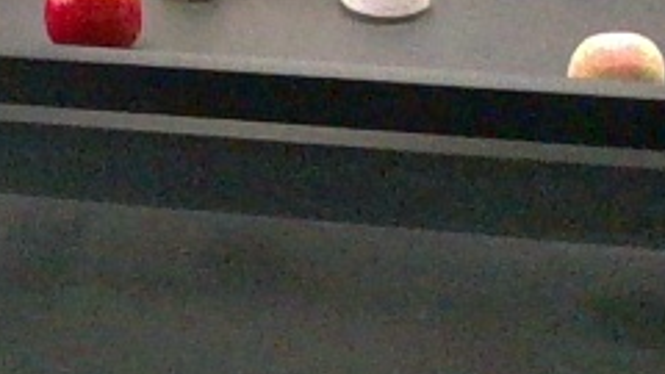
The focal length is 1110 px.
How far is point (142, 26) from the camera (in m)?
1.081
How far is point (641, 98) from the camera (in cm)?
87.2
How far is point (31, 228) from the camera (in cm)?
83.1
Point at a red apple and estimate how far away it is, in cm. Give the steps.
Location: (92, 1)
Edges: (45, 4), (139, 4)
Apparent size = 139 - 45 = 94 px
True size ≈ 8.9 cm
Depth = focal length · true size / apparent size = 1110 · 8.9 / 94 = 105.1 cm
